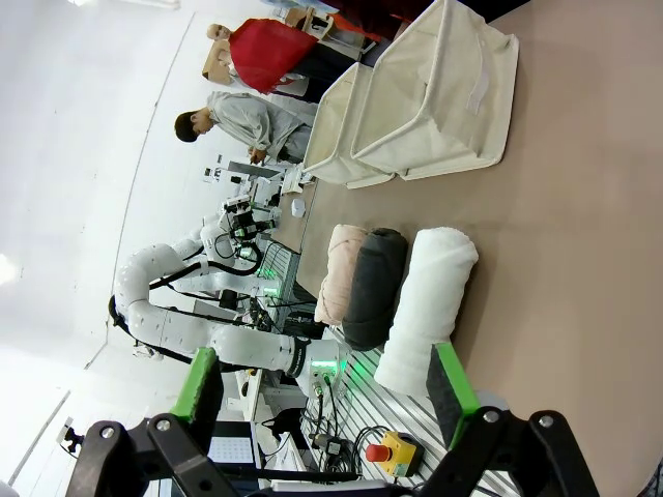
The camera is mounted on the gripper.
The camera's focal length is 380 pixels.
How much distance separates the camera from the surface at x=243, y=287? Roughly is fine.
roughly 2.28m
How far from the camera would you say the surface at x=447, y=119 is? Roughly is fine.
roughly 0.42m
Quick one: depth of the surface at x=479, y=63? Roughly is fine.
roughly 0.43m
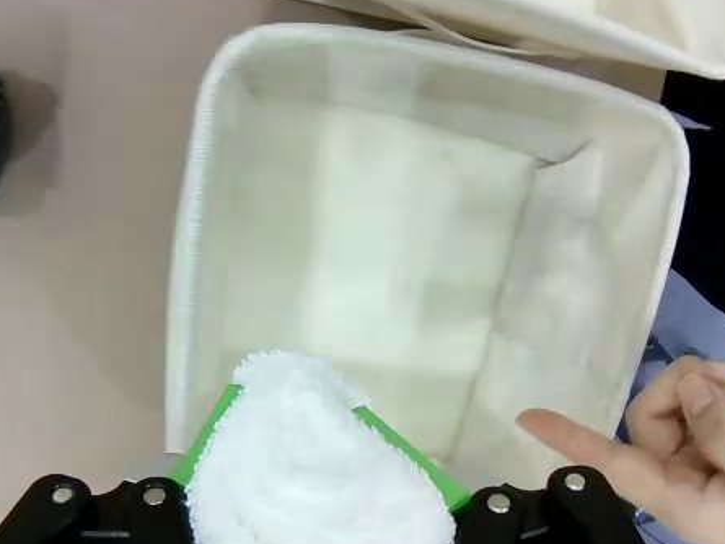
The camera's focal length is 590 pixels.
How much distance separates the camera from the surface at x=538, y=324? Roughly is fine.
roughly 0.35m
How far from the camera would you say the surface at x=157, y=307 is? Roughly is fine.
roughly 0.34m
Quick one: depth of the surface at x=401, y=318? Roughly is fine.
roughly 0.37m
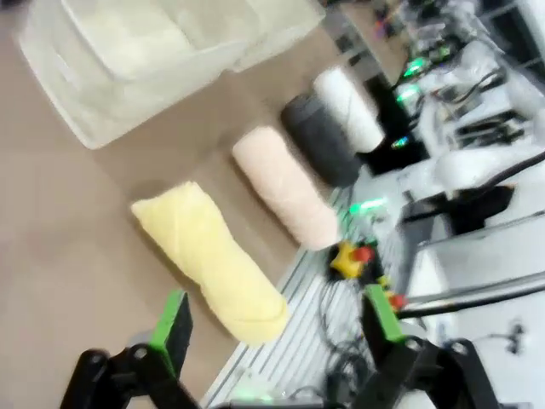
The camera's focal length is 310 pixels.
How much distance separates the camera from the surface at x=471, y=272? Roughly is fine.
roughly 2.46m
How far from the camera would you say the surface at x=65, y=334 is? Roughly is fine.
roughly 0.25m
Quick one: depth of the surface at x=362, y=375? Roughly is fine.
roughly 0.76m
